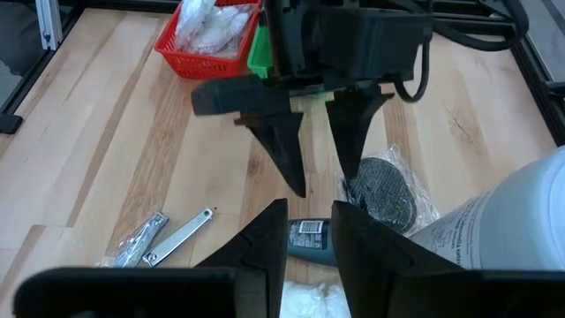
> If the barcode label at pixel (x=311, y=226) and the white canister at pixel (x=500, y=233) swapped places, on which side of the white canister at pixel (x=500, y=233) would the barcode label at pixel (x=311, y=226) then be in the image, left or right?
right
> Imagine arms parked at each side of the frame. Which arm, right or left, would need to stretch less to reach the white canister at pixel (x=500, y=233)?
right
